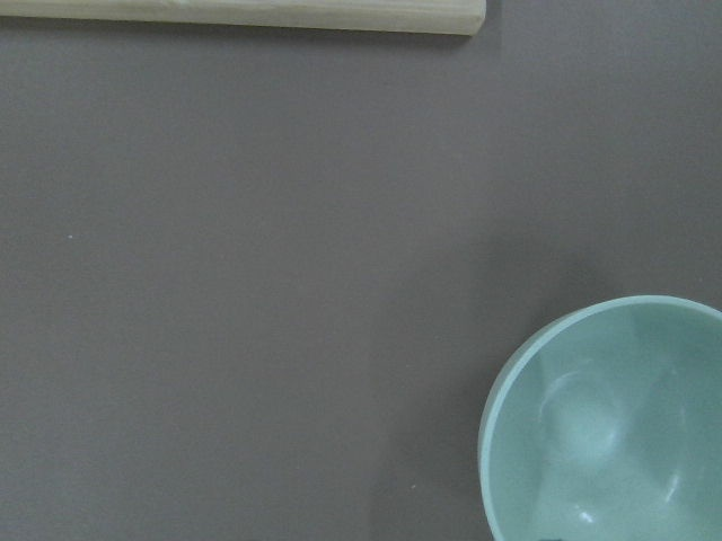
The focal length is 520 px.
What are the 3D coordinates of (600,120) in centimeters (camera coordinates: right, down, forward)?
(12.0, -7.7, 26.3)

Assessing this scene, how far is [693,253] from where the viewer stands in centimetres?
26.6

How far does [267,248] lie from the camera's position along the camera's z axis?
256mm

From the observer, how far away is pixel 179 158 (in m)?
0.254

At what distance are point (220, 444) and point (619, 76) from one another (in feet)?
0.886

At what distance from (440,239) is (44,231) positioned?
19.2 centimetres

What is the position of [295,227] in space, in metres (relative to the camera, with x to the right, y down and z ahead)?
(-0.033, -0.023, 0.257)

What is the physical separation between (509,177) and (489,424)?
0.404 feet

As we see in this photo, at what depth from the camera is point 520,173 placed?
26.1 centimetres

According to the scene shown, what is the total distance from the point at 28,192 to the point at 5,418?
0.360 ft

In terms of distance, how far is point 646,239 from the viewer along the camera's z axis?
265 millimetres

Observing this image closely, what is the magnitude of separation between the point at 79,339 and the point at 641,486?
0.932 ft

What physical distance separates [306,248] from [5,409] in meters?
0.164

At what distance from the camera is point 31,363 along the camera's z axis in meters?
0.252

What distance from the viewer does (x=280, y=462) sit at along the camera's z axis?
25.7cm

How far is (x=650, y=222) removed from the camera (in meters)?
0.264

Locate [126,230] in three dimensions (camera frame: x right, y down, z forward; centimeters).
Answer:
(-11.3, -2.1, 25.3)

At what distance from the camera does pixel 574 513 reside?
0.256 meters
